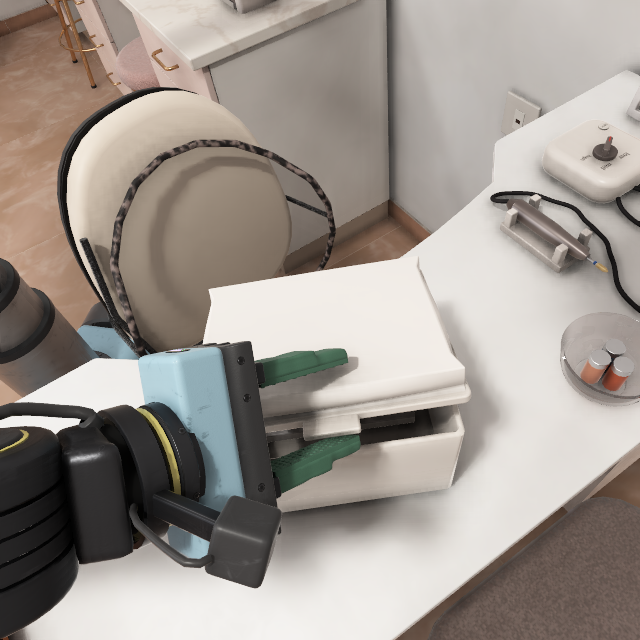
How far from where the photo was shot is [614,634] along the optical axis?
685 mm

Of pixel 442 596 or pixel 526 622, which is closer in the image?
pixel 442 596

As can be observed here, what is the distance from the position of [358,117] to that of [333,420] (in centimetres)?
130.6

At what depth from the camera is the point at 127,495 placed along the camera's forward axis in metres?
0.235

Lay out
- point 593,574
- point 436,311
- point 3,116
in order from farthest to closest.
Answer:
1. point 3,116
2. point 593,574
3. point 436,311

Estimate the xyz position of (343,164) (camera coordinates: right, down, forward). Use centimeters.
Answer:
(7.1, -47.0, 158.6)

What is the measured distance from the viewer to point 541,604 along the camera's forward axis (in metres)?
0.714

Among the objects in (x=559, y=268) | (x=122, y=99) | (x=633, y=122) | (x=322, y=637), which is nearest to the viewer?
(x=322, y=637)

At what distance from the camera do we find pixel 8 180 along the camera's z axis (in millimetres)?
2287

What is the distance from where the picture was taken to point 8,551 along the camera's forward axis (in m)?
0.199

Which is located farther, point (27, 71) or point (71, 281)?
point (27, 71)

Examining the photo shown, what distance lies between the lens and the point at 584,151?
27.63 inches

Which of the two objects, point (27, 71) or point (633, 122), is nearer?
point (633, 122)

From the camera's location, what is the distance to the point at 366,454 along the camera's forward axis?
0.414 metres

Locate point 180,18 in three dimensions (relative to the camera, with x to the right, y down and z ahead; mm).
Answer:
(-331, -715, 1243)

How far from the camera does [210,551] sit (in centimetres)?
20.4

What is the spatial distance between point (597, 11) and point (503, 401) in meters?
0.732

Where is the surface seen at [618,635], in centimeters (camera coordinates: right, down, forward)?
(38.9, 41.1, 68.4)

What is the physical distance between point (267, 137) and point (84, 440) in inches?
49.44

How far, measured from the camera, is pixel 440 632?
0.712m

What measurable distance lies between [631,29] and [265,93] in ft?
2.552

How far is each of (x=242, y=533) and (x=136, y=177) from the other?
557mm

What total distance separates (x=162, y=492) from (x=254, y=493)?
6.3cm
